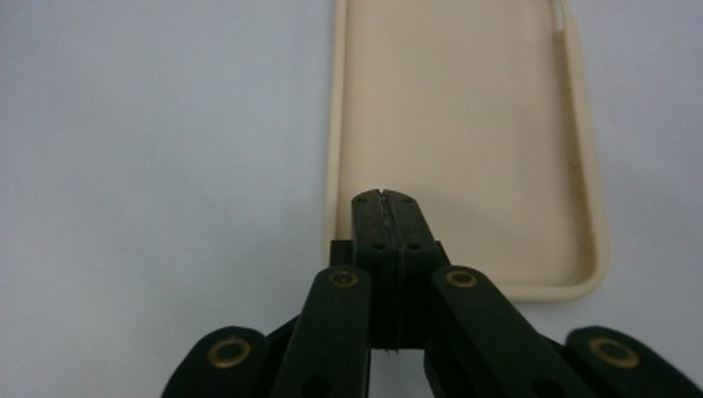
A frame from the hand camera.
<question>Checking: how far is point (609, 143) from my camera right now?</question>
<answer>11.8 cm</answer>
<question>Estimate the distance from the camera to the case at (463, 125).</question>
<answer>12.3 cm</answer>
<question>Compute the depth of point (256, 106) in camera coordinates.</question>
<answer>12.9 cm</answer>
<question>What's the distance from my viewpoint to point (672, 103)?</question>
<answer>12.1 cm</answer>
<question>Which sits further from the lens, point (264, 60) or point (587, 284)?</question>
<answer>point (264, 60)</answer>
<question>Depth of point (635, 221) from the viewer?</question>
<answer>11.1 cm</answer>
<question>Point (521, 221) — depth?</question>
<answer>11.3 cm</answer>
